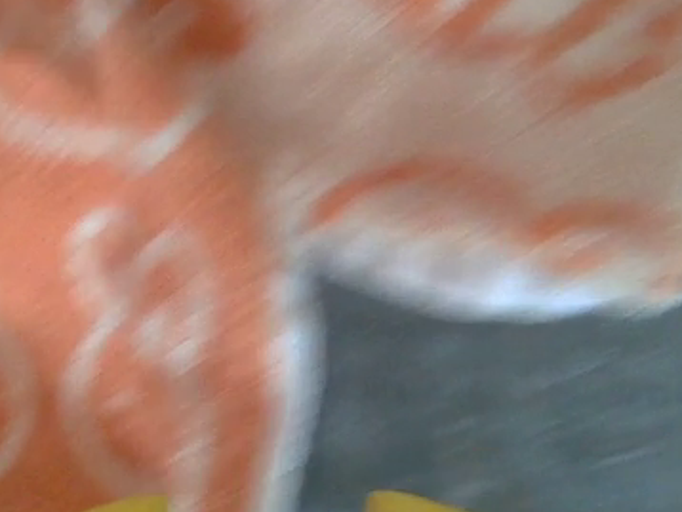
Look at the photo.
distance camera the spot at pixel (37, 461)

Depth: 5.9 inches.

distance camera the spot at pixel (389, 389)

Depth: 5.8 inches.

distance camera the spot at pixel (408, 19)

Depth: 5.6 inches.

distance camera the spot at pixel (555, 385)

Depth: 5.6 inches.

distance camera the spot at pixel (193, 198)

Depth: 5.6 inches.

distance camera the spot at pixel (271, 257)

Depth: 5.7 inches.

